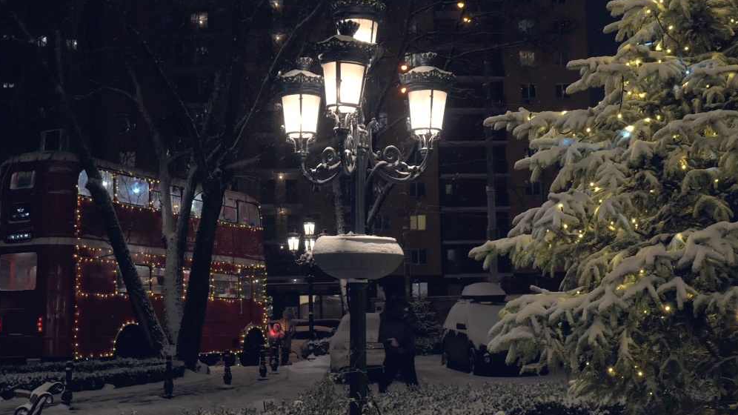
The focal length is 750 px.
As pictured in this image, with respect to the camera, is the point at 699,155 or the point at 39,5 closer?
the point at 699,155

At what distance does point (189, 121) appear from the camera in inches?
702

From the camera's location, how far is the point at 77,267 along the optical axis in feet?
60.3

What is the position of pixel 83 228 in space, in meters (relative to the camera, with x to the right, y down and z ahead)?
(-7.15, 0.53, 18.61)

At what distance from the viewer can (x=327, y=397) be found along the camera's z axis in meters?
5.82

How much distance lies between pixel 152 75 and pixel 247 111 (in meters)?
2.92

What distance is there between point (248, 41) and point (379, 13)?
13149 mm

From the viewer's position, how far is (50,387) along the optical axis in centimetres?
770

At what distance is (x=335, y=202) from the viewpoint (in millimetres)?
22806

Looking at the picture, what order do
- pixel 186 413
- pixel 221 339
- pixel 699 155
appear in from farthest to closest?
pixel 221 339, pixel 186 413, pixel 699 155

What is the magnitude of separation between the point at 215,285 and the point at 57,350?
18.1 ft

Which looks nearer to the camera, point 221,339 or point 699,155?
point 699,155

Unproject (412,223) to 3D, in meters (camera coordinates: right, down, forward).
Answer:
(3.03, 1.12, 52.15)

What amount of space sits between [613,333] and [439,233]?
4791 cm

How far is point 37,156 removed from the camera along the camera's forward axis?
18016 mm

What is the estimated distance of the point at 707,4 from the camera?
18.5ft

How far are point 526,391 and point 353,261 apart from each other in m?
6.44

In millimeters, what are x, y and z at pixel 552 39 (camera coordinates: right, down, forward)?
(5106, -4673, 20861)

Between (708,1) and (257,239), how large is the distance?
20603 millimetres

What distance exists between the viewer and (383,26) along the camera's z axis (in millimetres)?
20602

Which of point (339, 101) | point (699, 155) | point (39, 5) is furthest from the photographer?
point (39, 5)

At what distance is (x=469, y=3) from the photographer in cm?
2093

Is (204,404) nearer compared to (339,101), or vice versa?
(339,101)
